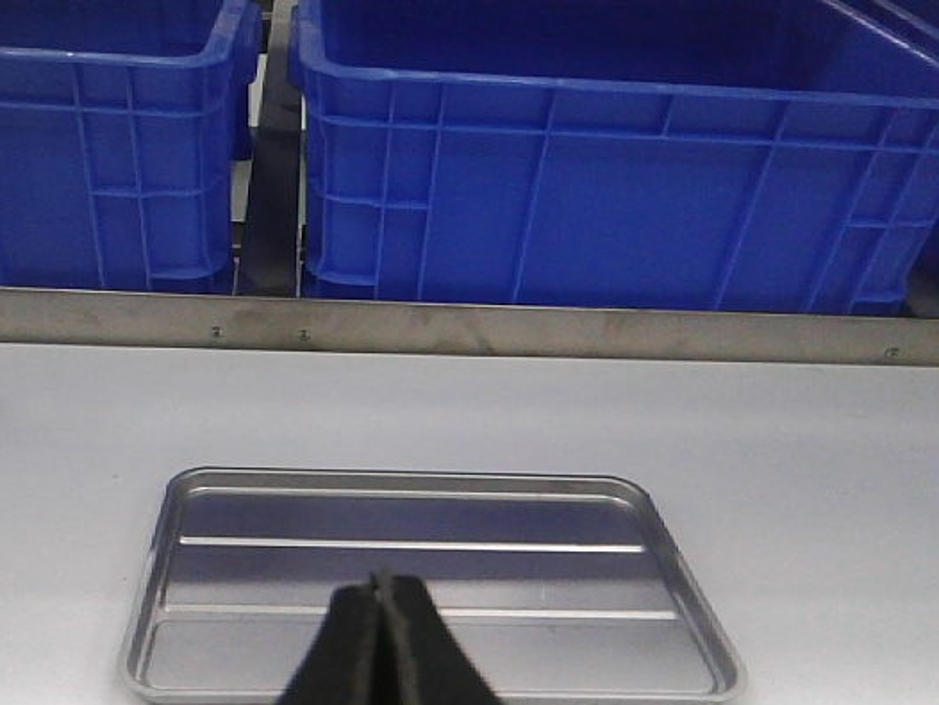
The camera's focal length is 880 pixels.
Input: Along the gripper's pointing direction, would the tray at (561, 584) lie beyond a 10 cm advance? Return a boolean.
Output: True
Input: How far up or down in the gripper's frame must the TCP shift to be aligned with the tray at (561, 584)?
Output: 14.1 cm down
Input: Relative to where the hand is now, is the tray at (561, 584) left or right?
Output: Right
